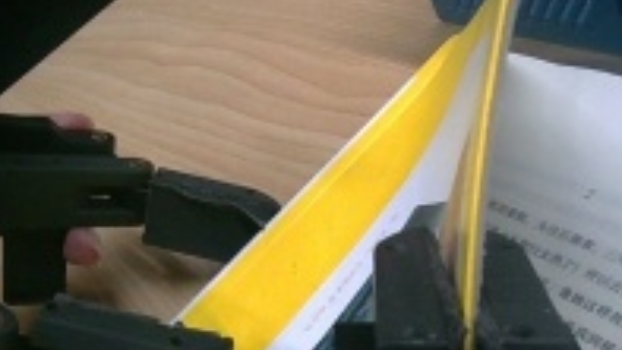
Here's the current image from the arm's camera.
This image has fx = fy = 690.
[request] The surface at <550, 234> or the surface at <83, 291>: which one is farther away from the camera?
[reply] The surface at <83, 291>.
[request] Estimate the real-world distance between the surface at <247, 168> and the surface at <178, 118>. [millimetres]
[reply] Straight line: 68 mm.
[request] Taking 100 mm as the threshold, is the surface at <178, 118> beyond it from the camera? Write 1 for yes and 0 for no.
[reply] 1
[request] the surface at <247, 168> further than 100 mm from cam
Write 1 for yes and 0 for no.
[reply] 1
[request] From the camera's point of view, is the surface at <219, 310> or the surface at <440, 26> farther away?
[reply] It would be the surface at <440, 26>.
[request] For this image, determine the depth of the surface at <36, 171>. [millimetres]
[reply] Estimated at 213 mm.
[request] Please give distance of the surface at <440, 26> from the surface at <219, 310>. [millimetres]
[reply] 145 mm or so.
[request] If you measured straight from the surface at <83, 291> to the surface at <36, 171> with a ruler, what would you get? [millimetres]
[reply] 63 mm or so.
